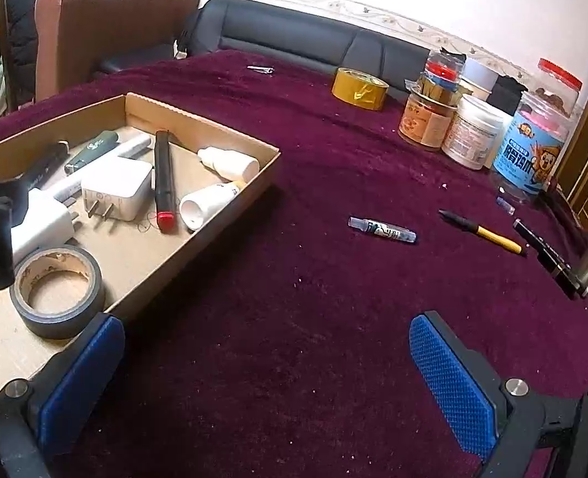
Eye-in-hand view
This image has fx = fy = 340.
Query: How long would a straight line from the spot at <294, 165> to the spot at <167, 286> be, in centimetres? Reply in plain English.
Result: Going straight from the spot at <294, 165> to the spot at <167, 286> covers 20.5 centimetres.
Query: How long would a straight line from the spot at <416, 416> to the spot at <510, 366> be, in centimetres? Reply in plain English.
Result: Going straight from the spot at <416, 416> to the spot at <510, 366> covers 10.6 centimetres.
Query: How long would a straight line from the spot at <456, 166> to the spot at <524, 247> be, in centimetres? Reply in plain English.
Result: Going straight from the spot at <456, 166> to the spot at <524, 247> covers 18.5 centimetres.
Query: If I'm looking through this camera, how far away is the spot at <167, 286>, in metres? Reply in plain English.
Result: Measured from the camera, the spot at <167, 286> is 0.200 metres away.
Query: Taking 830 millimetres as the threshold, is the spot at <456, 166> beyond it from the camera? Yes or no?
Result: No.
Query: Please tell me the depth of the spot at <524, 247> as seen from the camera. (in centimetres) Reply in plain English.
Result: The distance from the camera to the spot at <524, 247> is 35.9 centimetres.
